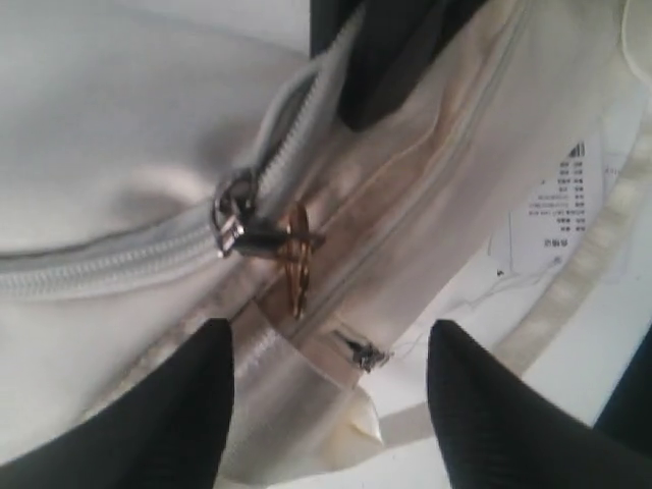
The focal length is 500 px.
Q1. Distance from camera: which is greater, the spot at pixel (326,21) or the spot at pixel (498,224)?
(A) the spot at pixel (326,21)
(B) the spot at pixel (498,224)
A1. (B)

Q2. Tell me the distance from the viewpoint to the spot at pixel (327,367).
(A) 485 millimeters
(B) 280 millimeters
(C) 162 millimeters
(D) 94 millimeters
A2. (C)

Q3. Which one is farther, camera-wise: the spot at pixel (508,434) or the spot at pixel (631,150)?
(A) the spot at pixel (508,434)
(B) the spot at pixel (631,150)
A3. (B)

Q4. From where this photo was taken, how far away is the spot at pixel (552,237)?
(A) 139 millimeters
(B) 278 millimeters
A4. (B)

